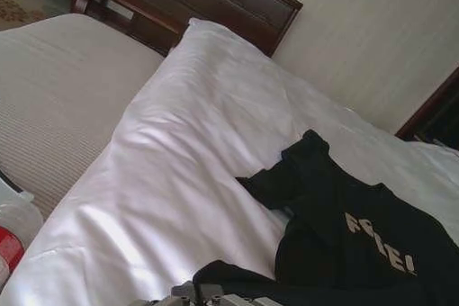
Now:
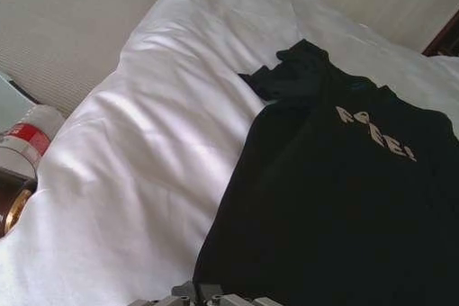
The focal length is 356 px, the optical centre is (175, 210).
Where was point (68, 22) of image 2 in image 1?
[61, 92]
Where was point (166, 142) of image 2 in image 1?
[155, 281]
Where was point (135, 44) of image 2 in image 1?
[128, 133]
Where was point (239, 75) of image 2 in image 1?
[238, 179]
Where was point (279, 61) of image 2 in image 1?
[279, 158]
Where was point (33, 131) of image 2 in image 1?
[2, 235]
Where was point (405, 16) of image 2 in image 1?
[382, 98]
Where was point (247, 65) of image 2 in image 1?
[246, 164]
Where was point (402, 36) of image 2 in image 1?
[380, 115]
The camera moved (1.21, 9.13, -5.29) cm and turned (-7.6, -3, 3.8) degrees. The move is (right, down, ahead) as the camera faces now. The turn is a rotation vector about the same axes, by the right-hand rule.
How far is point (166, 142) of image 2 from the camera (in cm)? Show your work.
Same point in image 1: (155, 281)
Lens distortion: small
With the camera's turn undone = (155, 281) rotated by (7.6, 3, -3.8) degrees = (177, 233)
Disparity in y = 233 - 142 = 91 px
Pixels from centre = 233 - 210 = 23 px
Depth = (focal length × move down - pixels from centre × move ahead) / disparity = (356 × 9.13 - 23 × (-5.29)) / 91 = (3250.28 - (-121.67)) / 91 = 3371.95 / 91 = 37.1 cm
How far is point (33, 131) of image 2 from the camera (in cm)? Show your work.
Same point in image 1: (2, 235)
Lens distortion: small
With the camera's turn undone = (2, 235) rotated by (7.6, 3, -3.8) degrees = (25, 198)
Disparity in y = 198 - 131 = 67 px
Pixels from centre = 198 - 210 = -12 px
Depth = (focal length × move down - pixels from centre × move ahead) / disparity = (356 × 9.13 - (-12) × (-5.29)) / 67 = (3250.28 - 63.48) / 67 = 3186.8 / 67 = 47.6 cm
